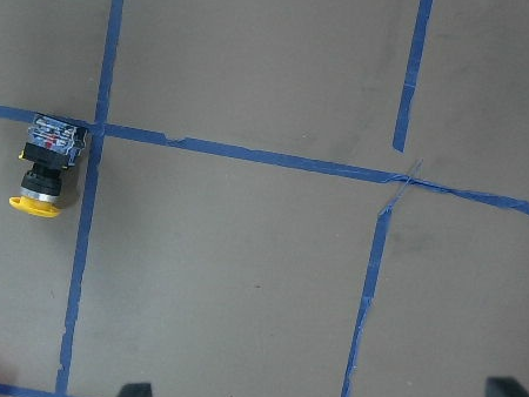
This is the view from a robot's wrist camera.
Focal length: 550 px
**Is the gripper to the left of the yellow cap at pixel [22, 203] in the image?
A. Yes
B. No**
B

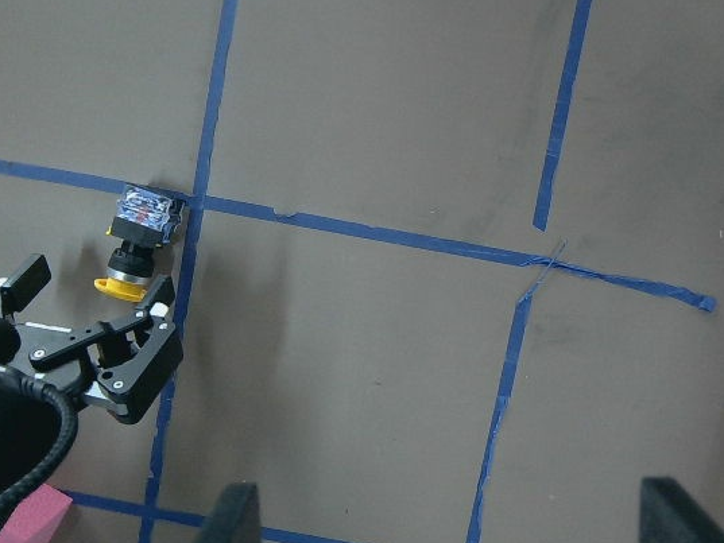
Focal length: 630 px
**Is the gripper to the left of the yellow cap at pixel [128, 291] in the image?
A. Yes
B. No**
B

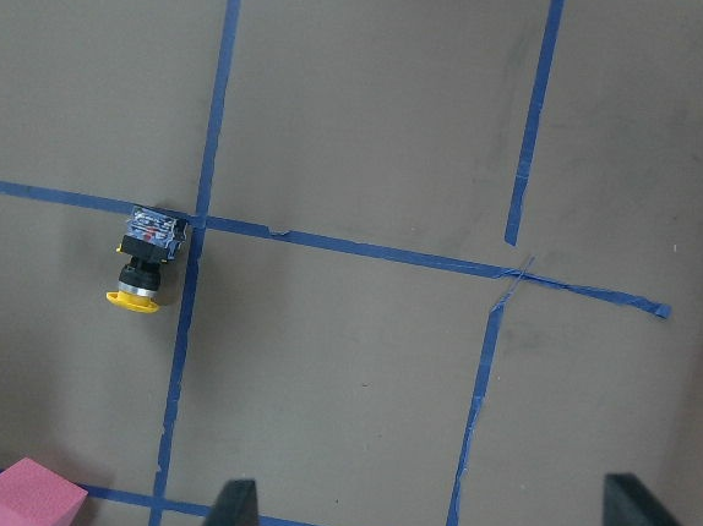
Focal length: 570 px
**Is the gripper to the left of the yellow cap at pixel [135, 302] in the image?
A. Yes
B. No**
B

